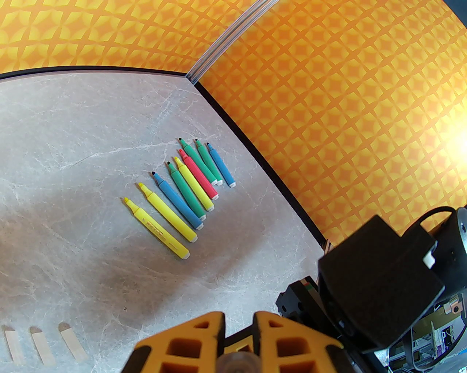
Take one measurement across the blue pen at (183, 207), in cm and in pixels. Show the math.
Real size ≈ 12.2 cm
Endpoints: (152, 172), (201, 228)
Size in pixels = √((201 − 152)² + (228 − 172)²) = 74 px
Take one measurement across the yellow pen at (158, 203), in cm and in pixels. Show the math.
Real size ≈ 12.4 cm
Endpoints: (138, 183), (195, 240)
Size in pixels = √((195 − 138)² + (240 − 183)²) = 81 px
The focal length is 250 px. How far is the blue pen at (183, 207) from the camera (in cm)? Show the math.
Distance = focal length × real size ÷ size in pixels = 250 × 12.2 ÷ 74 = 41.2 cm
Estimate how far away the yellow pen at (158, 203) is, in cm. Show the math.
Distance = focal length × real size ÷ size in pixels = 250 × 12.4 ÷ 81 = 38.3 cm
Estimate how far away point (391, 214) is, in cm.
64.1
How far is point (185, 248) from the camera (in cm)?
34.5
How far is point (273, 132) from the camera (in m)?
0.744
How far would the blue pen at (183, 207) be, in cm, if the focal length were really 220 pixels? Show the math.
Distance = focal length × real size ÷ size in pixels = 220 × 12.2 ÷ 74 = 36.3 cm
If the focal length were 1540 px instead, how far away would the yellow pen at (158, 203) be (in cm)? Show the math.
Distance = focal length × real size ÷ size in pixels = 1540 × 12.4 ÷ 81 = 235.8 cm
